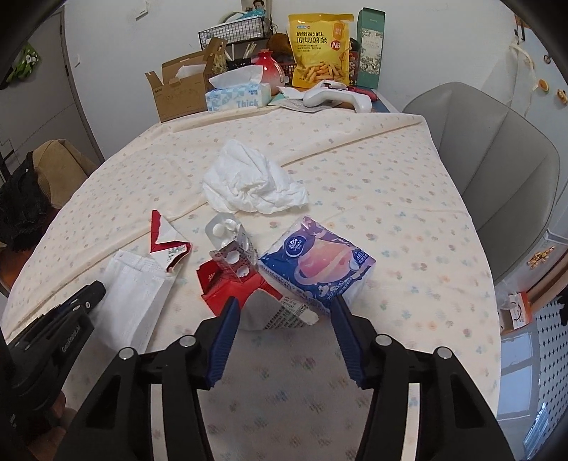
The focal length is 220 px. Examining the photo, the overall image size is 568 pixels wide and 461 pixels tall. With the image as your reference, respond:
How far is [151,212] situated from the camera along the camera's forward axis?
22.4 cm

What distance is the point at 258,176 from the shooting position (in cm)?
18.2

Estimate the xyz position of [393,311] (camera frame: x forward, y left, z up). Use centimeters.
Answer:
(14.1, -8.1, -5.1)

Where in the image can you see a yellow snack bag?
(319,53)

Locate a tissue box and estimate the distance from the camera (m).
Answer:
(238, 96), 0.393 m

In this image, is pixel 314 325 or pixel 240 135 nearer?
pixel 314 325

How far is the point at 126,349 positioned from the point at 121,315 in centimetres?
10.1

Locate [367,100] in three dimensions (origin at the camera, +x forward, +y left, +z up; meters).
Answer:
(0.367, -0.177, 0.306)

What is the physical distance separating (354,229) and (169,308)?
173mm

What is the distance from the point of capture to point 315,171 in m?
0.252

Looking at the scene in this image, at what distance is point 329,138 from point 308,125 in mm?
60

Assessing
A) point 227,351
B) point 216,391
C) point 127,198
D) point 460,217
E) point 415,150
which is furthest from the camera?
point 415,150

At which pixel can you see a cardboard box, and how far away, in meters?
(181, 89), 0.410 meters

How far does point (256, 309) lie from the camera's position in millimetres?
123

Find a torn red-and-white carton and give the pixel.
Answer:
[248,294]

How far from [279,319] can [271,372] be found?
0.039 metres

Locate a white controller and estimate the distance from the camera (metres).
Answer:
[337, 98], 0.393 metres

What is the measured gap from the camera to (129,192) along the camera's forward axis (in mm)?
260

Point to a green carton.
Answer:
(369, 50)

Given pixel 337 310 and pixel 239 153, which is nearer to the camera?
pixel 337 310

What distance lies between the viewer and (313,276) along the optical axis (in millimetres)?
140

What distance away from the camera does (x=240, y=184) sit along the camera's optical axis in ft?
0.617

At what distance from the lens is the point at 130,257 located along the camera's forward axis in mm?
175
